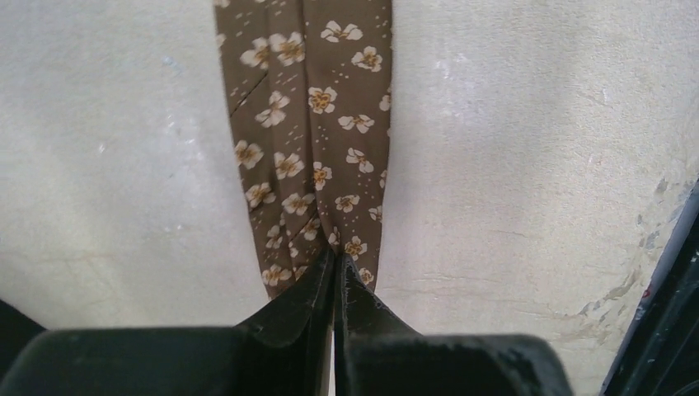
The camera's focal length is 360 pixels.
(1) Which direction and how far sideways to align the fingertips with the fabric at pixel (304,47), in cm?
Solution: left by 1.0
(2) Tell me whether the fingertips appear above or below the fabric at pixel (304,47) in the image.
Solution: below
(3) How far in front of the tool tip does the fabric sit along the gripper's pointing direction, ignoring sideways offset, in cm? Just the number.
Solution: 4.3
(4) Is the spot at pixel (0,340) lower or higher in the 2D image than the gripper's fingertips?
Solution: lower
